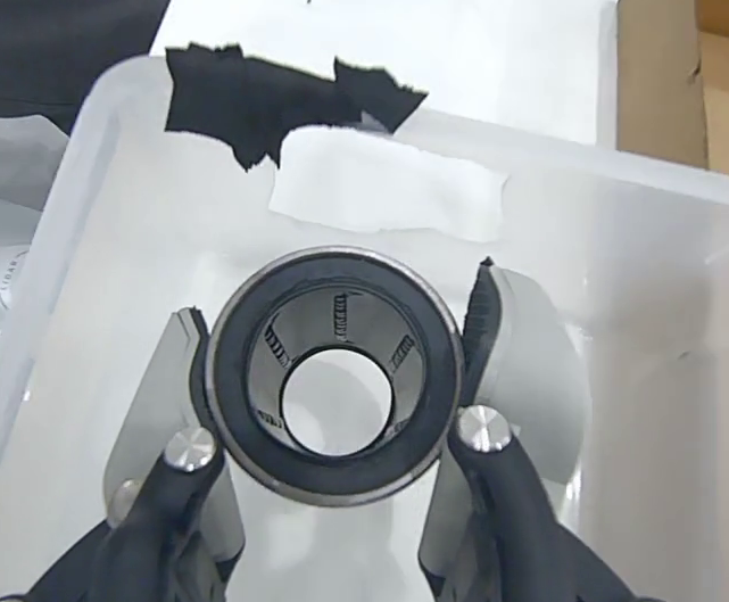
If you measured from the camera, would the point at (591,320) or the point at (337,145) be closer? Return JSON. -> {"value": "point at (337,145)"}
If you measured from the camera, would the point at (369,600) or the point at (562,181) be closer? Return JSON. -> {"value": "point at (562,181)"}
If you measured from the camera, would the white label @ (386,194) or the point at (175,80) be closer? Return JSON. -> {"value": "point at (175,80)"}
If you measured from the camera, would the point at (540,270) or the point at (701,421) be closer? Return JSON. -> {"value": "point at (701,421)"}
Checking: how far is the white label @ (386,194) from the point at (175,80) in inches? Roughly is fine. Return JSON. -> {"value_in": 3}
